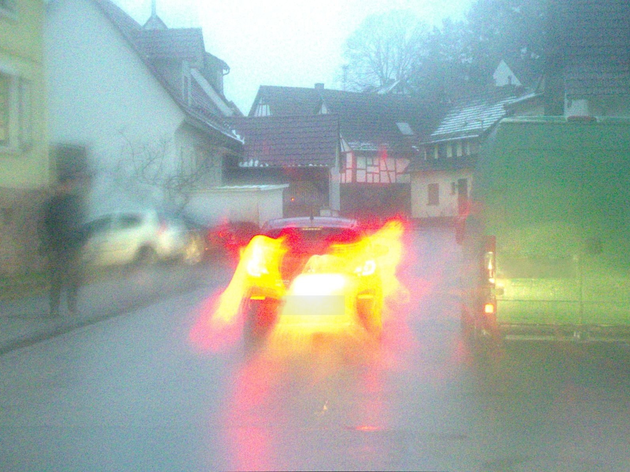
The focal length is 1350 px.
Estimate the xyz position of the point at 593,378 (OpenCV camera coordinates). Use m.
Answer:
(2.63, 1.34, 12.70)

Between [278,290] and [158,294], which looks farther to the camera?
[158,294]

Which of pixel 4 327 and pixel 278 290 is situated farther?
pixel 4 327

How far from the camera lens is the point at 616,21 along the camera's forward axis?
3696 cm

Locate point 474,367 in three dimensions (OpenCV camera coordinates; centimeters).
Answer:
(153, 126, 1299)

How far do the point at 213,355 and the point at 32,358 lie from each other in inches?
73.9

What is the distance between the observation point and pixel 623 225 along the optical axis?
12.8 meters

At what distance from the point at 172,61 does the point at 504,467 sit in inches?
1637

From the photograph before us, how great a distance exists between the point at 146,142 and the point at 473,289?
35.0m

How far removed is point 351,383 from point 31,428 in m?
3.36

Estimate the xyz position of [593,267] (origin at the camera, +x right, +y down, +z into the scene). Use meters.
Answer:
(2.65, 0.30, 12.83)

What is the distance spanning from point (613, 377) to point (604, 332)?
45 centimetres

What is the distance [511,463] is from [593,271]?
15.8 feet

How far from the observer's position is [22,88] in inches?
1118

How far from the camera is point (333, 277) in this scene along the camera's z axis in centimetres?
1475

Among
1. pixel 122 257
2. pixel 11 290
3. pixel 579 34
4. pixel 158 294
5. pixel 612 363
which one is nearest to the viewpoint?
pixel 612 363

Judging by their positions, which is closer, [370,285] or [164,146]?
[370,285]

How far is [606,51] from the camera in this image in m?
36.4

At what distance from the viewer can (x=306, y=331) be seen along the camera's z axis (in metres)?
14.7

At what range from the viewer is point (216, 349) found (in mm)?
14943

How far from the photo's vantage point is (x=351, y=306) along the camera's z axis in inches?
580

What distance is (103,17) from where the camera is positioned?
4705 centimetres

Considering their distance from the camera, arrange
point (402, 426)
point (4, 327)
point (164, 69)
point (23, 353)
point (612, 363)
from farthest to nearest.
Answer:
1. point (164, 69)
2. point (4, 327)
3. point (23, 353)
4. point (612, 363)
5. point (402, 426)
